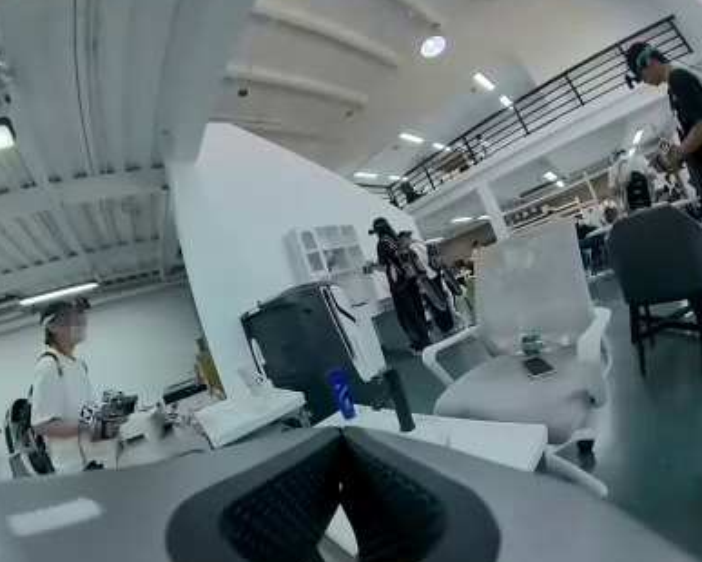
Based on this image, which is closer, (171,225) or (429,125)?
(171,225)

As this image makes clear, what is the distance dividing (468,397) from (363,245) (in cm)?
330.5

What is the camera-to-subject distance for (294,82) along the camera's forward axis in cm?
517.6

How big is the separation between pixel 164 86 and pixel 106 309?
3832 mm

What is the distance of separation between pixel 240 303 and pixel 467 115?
766.1 centimetres

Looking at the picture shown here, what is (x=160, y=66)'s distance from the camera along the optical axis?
1.223 m

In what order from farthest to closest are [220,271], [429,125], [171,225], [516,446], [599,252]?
[429,125] → [599,252] → [171,225] → [220,271] → [516,446]

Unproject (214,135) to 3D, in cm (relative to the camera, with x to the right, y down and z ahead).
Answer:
(-168.2, -183.8, 300.0)

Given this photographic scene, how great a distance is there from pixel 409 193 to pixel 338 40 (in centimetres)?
393.9

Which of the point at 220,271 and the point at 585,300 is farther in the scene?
the point at 220,271

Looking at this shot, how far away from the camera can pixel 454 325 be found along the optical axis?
3674 mm

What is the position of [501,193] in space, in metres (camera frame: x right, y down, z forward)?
(3.591, -2.120, 5.980)

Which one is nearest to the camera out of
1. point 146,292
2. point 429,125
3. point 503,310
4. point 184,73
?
point 503,310

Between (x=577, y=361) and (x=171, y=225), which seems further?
(x=171, y=225)

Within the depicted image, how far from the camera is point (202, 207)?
190.2 centimetres

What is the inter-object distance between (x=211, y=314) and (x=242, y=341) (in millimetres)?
296

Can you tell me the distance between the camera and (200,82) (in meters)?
1.280

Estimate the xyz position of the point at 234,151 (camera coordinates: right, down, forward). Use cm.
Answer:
(-144.3, -163.8, 311.9)

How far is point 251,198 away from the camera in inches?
120.56

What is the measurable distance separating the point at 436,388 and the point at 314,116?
698.8 cm

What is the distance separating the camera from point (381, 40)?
4804 mm

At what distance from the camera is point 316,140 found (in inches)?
286.81

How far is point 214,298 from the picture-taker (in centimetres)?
184.7
